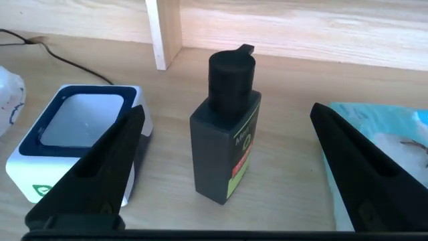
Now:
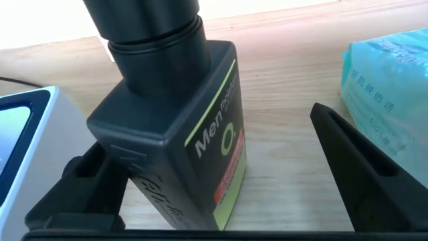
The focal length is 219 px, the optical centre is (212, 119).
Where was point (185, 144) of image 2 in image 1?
[233, 137]
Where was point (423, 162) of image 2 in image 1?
hidden
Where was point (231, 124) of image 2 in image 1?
[249, 134]
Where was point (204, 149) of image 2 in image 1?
[238, 142]
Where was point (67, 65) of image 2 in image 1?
[118, 63]
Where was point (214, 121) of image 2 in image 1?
[245, 130]
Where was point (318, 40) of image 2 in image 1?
[312, 91]
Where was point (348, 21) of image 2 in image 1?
[337, 81]
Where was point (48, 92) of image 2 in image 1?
[135, 89]
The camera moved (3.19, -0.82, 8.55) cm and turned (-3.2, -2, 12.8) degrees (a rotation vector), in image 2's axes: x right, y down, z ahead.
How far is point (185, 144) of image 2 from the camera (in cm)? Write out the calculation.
In image 1: (233, 137)
Lens distortion: small
With the camera's turn undone = (233, 137) rotated by (3.2, 2, -12.8) degrees = (243, 119)
Disparity in x = 243 - 185 = 58 px
Pixels from centre = 243 - 212 = 31 px
Depth = (focal length * move right - pixels from centre * move ahead) / disparity = (219 * 3.19 - 31 * 8.55) / 58 = (698.61 - 265.05) / 58 = 433.56 / 58 = 7.5 cm
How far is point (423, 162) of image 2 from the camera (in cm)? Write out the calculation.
In image 1: hidden, so can't triangulate
Depth ~ 10.7 cm
